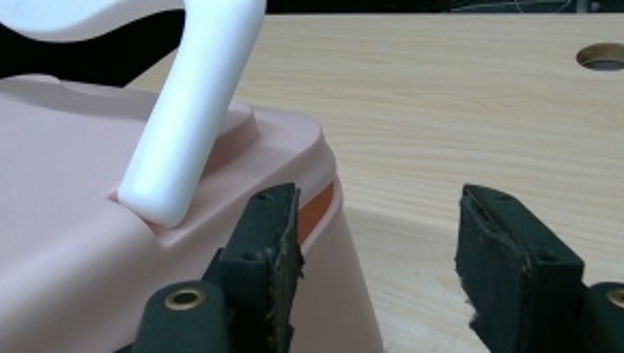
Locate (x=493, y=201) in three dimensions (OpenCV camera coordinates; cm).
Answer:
(3.6, 0.5, 9.1)

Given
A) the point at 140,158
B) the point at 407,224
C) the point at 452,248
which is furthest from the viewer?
the point at 407,224

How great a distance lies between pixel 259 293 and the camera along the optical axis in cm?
7.1

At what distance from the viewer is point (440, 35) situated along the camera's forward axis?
0.511m

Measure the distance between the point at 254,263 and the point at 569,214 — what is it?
27.6cm

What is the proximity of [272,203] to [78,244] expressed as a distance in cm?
4.0

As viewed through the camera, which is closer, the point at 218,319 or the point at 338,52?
the point at 218,319

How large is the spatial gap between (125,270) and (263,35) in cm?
57.8

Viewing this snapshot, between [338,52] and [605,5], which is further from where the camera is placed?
[605,5]

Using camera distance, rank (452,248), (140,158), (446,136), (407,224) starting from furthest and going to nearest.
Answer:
(446,136) > (407,224) > (452,248) > (140,158)

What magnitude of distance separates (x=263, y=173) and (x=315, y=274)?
0.149 feet

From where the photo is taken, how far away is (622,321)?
0.060m

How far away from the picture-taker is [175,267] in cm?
11.0

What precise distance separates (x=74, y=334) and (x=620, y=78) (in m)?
0.427

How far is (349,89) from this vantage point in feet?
1.550

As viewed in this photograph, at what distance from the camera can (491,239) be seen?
0.082m

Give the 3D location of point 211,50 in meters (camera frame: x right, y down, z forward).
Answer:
(-0.025, -0.032, 0.121)

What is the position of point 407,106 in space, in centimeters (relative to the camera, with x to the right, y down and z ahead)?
(8.8, -6.3, 42.4)

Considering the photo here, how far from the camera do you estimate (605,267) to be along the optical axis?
25.2 centimetres

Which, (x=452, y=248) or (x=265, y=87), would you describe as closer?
(x=452, y=248)

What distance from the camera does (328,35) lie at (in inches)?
22.93

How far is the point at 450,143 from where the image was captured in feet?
1.214

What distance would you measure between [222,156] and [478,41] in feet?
1.344
